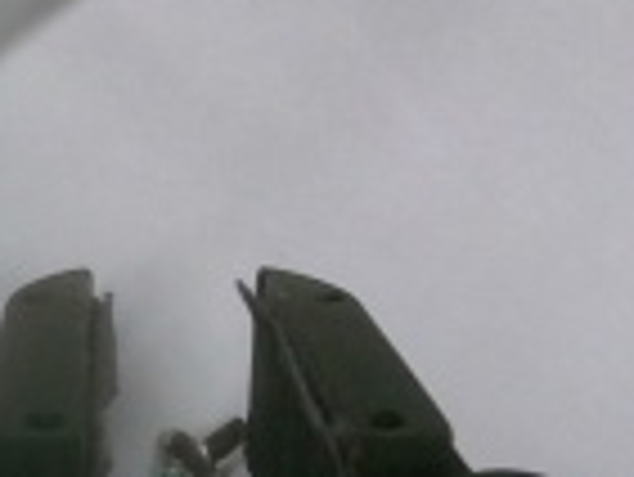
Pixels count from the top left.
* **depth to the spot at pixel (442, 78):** 6.6 in
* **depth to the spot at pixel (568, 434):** 5.4 in
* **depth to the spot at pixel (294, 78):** 6.1 in
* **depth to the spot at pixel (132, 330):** 4.8 in
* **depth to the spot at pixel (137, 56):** 5.7 in
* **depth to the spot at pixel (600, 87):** 7.0 in
